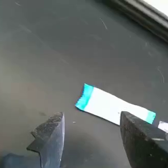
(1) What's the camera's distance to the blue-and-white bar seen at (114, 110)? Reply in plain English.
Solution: Close to 21.0 cm.
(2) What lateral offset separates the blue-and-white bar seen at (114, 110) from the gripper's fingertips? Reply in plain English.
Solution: About 3.7 cm to the right, I think.
